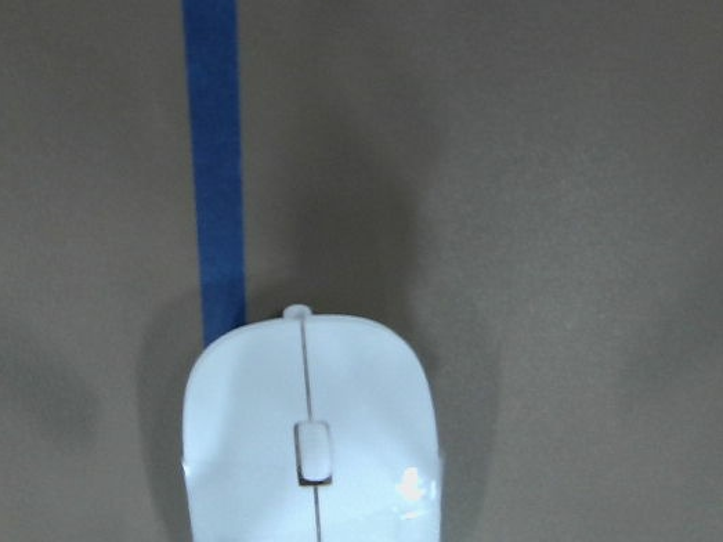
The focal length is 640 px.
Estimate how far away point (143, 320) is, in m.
0.145
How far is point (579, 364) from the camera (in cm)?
16.0
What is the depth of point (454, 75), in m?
0.127
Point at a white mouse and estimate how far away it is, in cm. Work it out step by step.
Position in the image: (311, 444)
Edge pixels: (183, 423), (434, 423)
Size in the image = 434 - 183 = 251 px
Real size ≈ 5.5 cm
Depth = focal length * real size / size in the image = 640 * 5.5 / 251 = 14.0 cm
